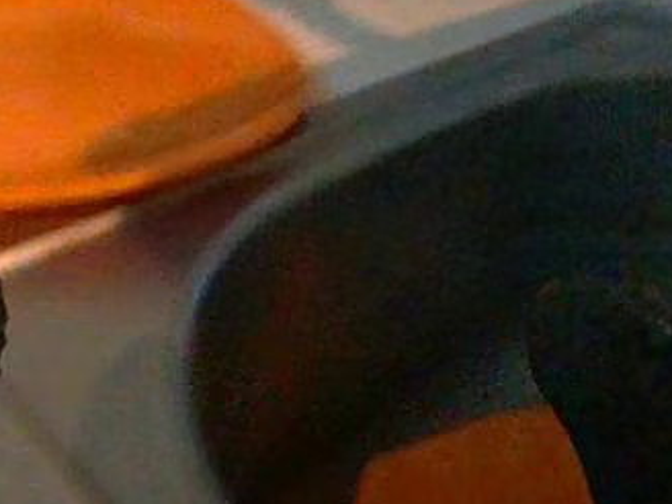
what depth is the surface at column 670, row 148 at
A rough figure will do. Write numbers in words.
Sixteen inches
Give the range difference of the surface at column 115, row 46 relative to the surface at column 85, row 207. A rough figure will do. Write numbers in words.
Four inches
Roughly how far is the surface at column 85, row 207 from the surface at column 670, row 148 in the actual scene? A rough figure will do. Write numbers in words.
Eleven inches
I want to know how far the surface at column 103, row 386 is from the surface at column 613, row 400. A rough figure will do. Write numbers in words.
Five inches
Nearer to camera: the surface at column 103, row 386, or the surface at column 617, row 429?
The surface at column 617, row 429
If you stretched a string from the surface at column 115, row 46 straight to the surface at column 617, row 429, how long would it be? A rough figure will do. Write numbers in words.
Twelve inches
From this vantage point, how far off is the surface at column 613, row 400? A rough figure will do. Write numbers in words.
Four inches
